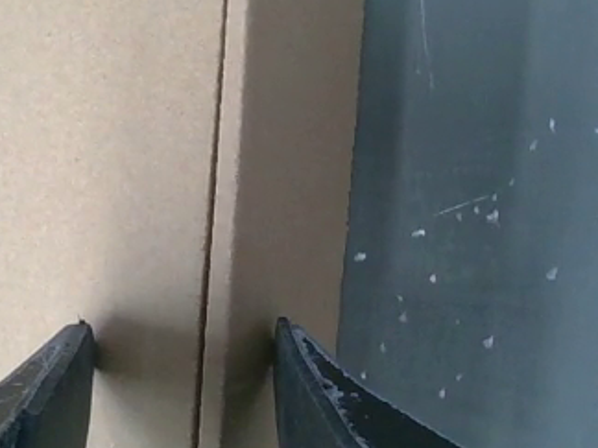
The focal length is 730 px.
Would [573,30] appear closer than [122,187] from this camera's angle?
No

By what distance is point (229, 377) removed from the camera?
133mm

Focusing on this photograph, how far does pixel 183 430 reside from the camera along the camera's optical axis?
0.439 feet

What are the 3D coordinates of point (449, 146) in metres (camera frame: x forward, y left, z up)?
(0.177, -0.035, 0.018)

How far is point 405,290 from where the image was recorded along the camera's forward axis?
0.593 feet

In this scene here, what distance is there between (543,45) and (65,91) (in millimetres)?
105

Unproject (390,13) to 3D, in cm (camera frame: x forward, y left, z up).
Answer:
(18.2, -2.2, 5.1)

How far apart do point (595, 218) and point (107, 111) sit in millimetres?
105

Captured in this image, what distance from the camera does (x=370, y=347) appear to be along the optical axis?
18.4cm

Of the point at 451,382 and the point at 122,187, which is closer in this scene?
the point at 122,187

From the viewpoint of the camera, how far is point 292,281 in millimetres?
157

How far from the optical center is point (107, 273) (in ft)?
0.462

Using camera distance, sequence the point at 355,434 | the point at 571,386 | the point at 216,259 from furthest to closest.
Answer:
the point at 571,386 > the point at 216,259 > the point at 355,434

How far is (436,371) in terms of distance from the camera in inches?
6.99

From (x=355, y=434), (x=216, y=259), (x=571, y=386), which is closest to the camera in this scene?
(x=355, y=434)

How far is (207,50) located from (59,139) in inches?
1.51

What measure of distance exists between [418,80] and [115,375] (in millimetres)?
99

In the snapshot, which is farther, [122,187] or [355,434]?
[122,187]

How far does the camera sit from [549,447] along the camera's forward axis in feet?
0.548

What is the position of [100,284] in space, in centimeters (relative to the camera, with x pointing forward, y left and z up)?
(14.2, 4.0, -1.2)

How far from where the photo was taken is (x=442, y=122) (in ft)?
0.581

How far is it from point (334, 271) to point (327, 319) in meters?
0.012
